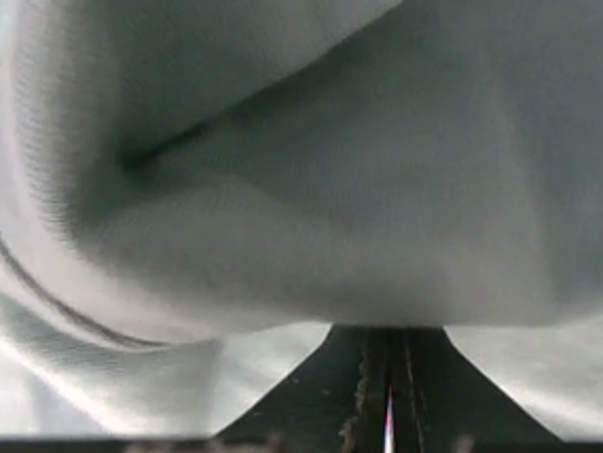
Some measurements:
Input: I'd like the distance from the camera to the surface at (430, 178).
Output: 140 millimeters.
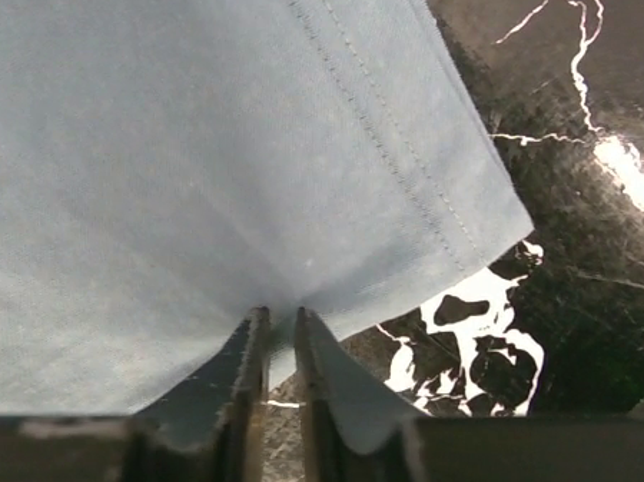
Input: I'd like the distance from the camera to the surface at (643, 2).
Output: 146 millimeters.
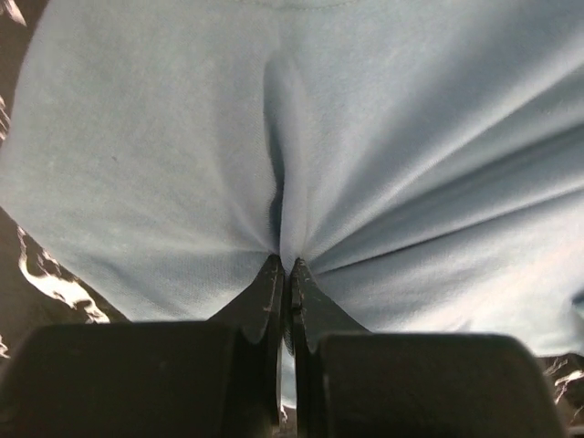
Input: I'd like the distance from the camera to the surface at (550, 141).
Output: 154 millimeters.
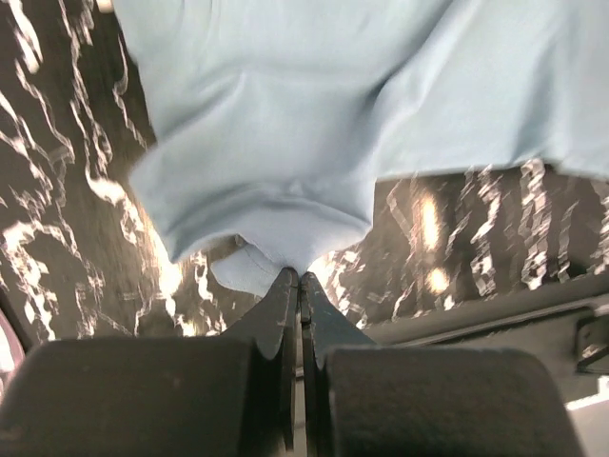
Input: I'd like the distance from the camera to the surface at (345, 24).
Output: 310 millimeters.
